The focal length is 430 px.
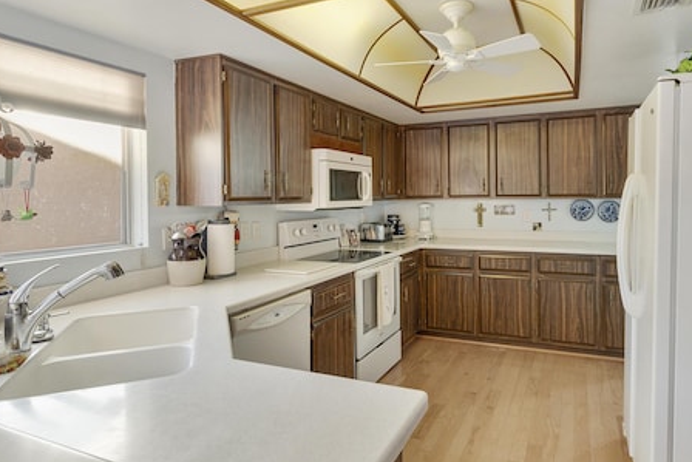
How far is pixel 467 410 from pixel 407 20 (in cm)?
246

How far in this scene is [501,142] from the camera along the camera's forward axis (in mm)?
3973

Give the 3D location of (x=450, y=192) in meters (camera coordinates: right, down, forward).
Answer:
(1.07, -0.39, 4.27)

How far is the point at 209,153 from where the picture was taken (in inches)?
96.6

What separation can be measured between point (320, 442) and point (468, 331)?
3.38 metres

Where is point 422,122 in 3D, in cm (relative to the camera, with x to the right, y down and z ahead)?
(79, -111, 433)

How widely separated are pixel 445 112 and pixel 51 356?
336 centimetres

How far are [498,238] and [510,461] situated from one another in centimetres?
247

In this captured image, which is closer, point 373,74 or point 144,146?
point 144,146

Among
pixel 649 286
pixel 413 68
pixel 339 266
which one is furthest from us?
pixel 413 68

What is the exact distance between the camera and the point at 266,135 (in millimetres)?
2705

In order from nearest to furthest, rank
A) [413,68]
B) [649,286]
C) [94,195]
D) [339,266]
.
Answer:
[649,286], [94,195], [339,266], [413,68]

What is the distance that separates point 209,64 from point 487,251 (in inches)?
104

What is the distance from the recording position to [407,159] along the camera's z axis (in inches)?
176

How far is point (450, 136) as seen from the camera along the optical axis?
4.24m

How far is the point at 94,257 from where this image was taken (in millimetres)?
2157

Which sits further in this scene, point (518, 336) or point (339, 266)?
point (518, 336)

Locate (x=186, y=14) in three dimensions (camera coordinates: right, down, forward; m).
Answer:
(-0.66, -0.92, 1.89)

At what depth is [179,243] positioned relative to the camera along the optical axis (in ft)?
7.84

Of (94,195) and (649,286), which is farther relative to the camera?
(94,195)

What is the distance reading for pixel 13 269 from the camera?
74.5 inches

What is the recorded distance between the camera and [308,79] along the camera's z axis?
283 centimetres

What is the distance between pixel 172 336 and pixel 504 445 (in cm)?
178
